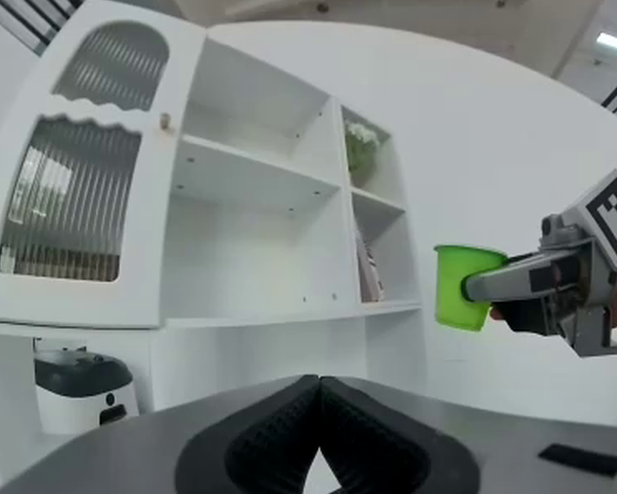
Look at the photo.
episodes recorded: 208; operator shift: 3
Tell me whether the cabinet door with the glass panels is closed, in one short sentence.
No, the cabinet door is standing open.
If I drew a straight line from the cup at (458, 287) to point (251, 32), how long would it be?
237.9 cm
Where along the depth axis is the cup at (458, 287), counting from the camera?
20.8 cm
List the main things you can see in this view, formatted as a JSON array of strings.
["white cabinet with shelves", "open cabinet door with ribbed glass panels", "plant with white flowers", "upright book-like item", "green cup", "robot gripper holding the cup", "black and white appliance", "dark gripper fingers"]
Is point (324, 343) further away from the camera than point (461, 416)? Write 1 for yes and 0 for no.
1
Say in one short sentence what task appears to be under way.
A robot seems to be putting a cup away in an open cabinet.
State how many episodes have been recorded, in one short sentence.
208 episodes have been recorded.
